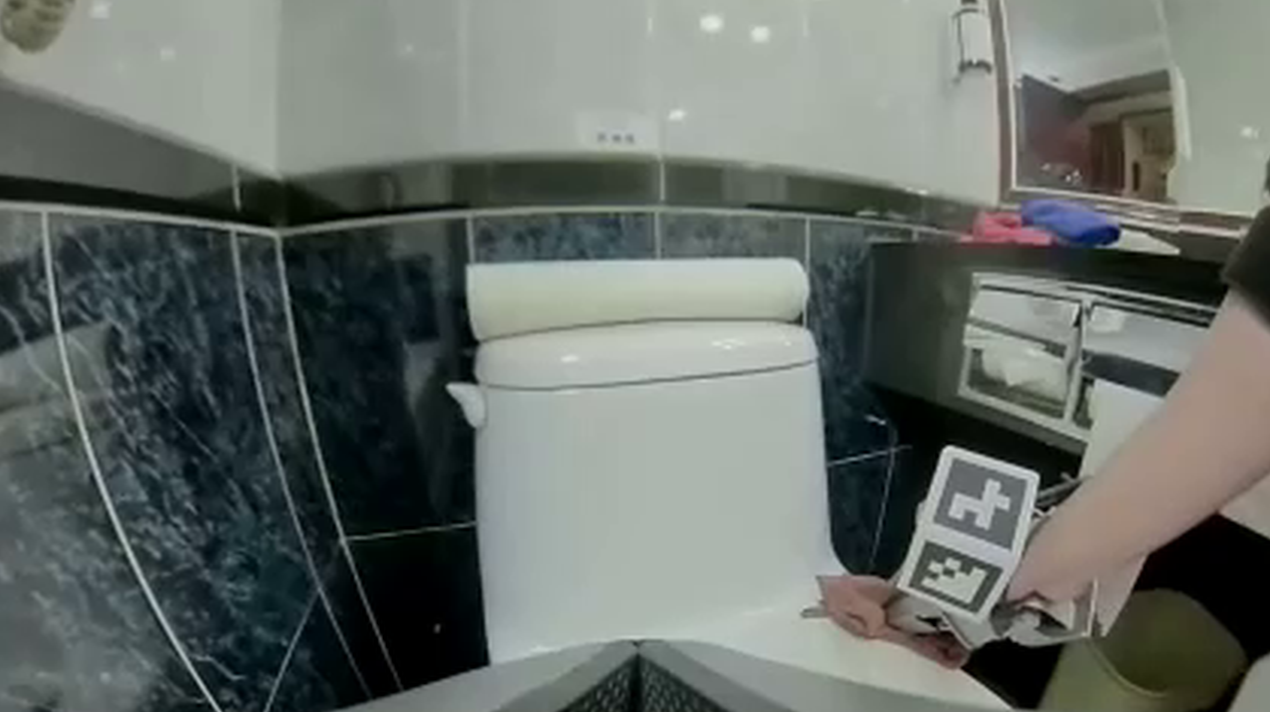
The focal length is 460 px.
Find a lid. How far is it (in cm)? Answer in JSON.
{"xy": [662, 349], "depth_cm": 40.1}
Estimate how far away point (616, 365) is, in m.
0.392
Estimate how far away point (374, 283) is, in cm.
48.1
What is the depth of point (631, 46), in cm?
47.6
